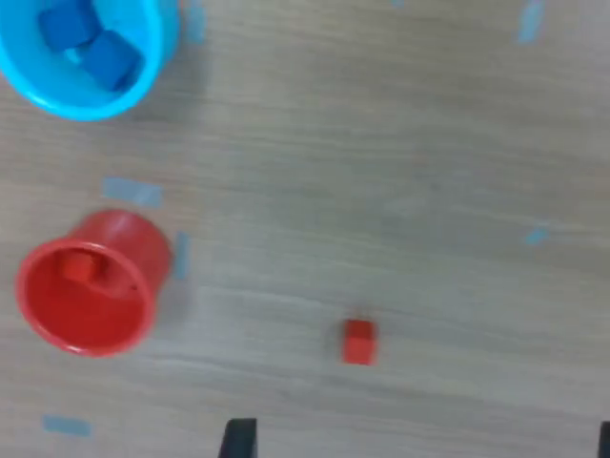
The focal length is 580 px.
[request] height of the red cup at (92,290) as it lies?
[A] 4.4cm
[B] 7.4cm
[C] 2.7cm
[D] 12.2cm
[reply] [B] 7.4cm
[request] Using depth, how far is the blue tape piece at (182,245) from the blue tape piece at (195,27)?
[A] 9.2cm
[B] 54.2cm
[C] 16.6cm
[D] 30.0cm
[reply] [C] 16.6cm
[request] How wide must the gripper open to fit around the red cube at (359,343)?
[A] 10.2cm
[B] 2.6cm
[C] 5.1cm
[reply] [B] 2.6cm
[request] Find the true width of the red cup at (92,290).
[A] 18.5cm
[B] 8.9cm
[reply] [B] 8.9cm
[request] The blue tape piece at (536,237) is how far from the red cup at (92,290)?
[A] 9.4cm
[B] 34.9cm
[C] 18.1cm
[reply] [B] 34.9cm
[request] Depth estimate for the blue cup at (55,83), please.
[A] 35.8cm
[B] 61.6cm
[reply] [A] 35.8cm
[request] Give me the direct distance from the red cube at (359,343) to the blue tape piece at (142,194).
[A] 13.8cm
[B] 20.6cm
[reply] [B] 20.6cm
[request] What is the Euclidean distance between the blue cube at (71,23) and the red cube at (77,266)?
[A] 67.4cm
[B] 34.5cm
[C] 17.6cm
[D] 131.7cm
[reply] [C] 17.6cm
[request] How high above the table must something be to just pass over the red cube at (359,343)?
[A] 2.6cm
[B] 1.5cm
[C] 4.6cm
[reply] [A] 2.6cm
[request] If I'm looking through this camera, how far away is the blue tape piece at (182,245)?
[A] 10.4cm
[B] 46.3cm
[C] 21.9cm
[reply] [B] 46.3cm
